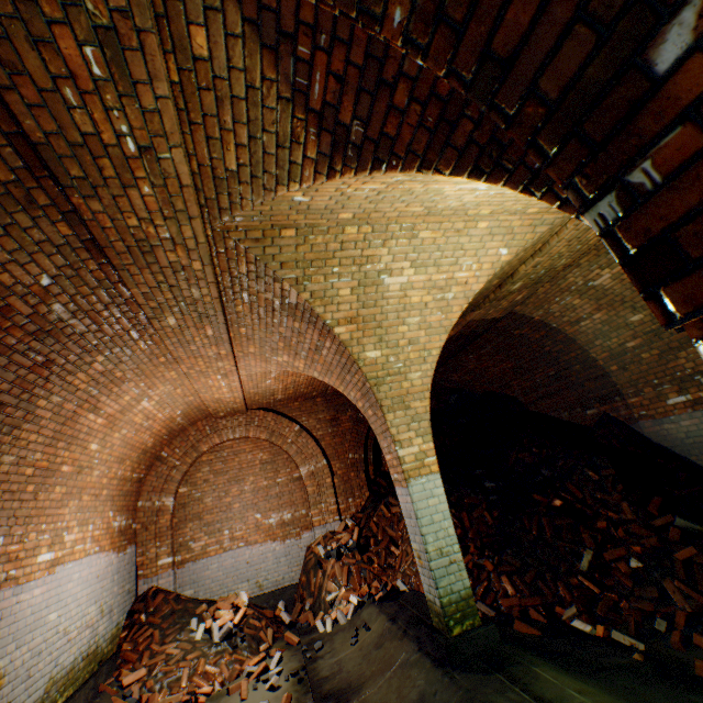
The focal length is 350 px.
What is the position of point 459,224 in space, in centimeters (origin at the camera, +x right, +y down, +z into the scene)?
(119, -140, 387)

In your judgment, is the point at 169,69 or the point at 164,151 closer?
the point at 169,69

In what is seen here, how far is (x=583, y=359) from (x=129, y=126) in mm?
7911

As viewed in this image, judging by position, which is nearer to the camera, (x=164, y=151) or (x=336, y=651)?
(x=164, y=151)

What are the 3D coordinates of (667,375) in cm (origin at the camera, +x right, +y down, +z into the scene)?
(527, 39, 586)

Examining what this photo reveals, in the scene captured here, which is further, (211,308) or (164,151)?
(211,308)

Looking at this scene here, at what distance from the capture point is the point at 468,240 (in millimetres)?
4078

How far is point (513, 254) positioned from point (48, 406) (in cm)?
594

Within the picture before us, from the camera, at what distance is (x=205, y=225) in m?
3.09

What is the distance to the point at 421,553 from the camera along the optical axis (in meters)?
4.24

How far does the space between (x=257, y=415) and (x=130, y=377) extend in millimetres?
4382

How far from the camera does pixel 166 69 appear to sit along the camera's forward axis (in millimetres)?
1935

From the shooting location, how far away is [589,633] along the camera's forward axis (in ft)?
14.2

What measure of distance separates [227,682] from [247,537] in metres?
3.08

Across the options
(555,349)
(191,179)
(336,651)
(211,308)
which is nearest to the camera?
(191,179)

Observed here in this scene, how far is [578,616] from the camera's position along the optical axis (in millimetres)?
4863

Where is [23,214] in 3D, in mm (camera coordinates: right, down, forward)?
(-2323, -969, 2490)

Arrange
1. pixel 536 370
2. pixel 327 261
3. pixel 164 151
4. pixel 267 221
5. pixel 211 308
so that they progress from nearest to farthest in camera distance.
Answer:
pixel 164 151
pixel 267 221
pixel 327 261
pixel 211 308
pixel 536 370

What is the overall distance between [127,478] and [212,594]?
3366 mm

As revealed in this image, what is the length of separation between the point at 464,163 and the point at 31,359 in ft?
14.1

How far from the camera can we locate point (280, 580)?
8359 millimetres

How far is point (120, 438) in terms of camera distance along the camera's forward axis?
6.17m

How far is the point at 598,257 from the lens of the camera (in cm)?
530
